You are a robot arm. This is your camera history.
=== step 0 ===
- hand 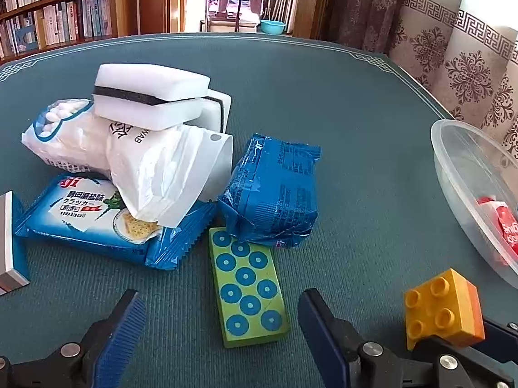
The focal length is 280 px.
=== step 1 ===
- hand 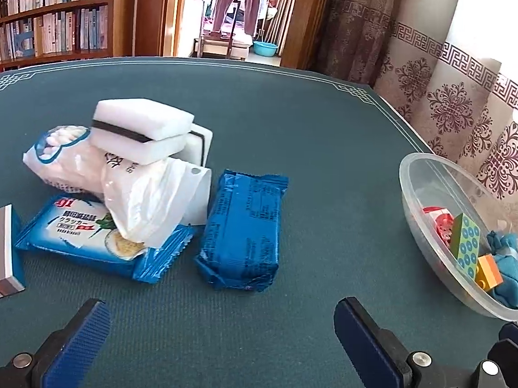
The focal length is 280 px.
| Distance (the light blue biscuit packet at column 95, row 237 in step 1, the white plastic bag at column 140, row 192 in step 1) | 3.9 centimetres. |
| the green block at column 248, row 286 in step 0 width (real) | 3.0 centimetres. |
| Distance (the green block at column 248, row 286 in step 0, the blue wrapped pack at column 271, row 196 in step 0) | 4.5 centimetres. |
